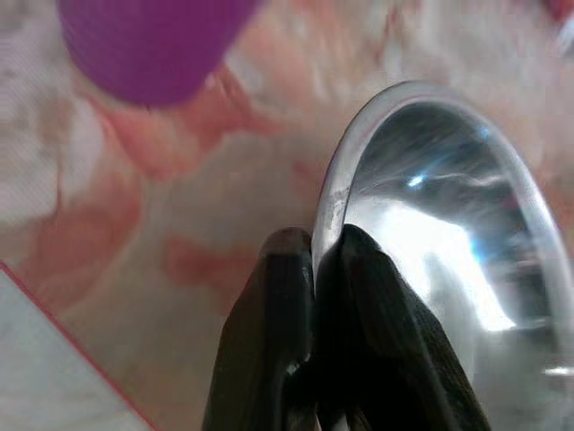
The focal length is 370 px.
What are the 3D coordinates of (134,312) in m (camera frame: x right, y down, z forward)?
(-0.052, 0.032, 0.121)

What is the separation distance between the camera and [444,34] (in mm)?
334

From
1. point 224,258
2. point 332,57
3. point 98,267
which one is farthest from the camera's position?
point 332,57

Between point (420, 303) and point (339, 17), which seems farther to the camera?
point (339, 17)

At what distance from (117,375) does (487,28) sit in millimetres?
489

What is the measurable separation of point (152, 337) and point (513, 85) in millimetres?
431

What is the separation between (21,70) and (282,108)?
0.349 ft

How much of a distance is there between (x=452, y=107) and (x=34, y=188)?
0.487ft

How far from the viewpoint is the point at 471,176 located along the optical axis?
0.17 m

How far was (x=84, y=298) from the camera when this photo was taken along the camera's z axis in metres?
0.12

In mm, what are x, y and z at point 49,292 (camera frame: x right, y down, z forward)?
(-73, 23, 110)

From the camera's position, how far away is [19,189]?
11.3cm

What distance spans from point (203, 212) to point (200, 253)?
1.7cm

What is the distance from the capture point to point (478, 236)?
0.18m

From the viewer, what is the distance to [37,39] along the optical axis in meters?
0.13

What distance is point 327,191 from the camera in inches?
3.45

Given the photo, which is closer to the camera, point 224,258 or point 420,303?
point 420,303

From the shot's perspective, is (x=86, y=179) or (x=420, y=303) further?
(x=86, y=179)

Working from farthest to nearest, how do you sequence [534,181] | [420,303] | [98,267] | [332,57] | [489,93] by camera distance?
[489,93]
[332,57]
[534,181]
[98,267]
[420,303]

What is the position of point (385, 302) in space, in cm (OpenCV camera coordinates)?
(1.7, 1.5, 6.5)

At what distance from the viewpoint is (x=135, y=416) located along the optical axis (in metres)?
0.11

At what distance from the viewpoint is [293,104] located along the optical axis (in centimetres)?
18.9

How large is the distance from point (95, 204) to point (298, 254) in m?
0.09
